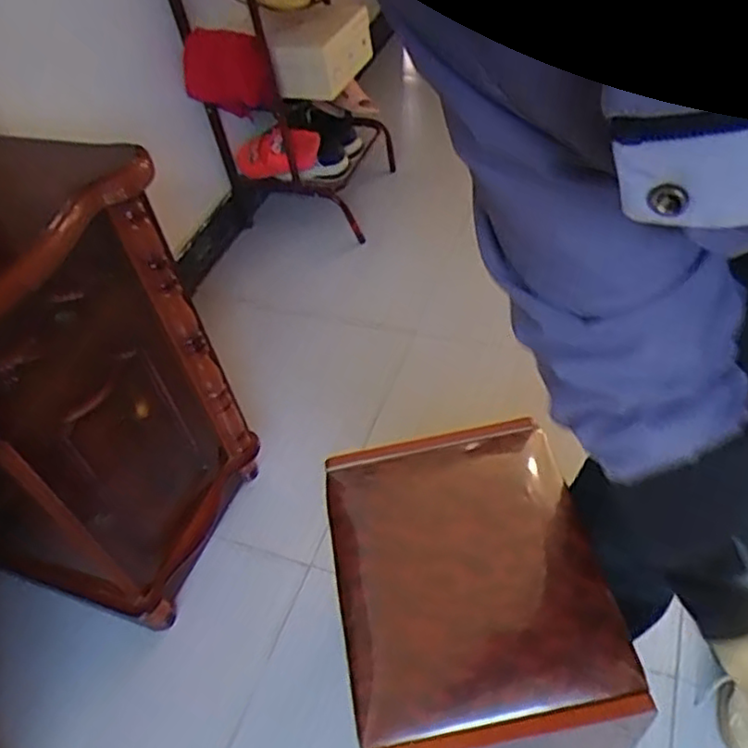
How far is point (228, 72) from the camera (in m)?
1.460
